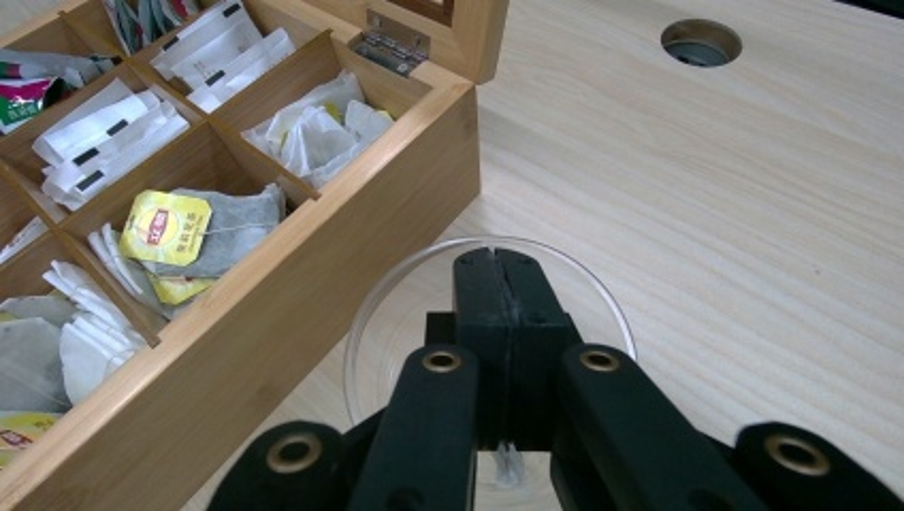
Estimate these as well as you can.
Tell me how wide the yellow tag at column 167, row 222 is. About 31mm, judging by the image.
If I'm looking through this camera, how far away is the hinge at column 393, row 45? The hinge at column 393, row 45 sits about 209mm away.
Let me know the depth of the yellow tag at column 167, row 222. The camera is 182mm from the yellow tag at column 167, row 222.
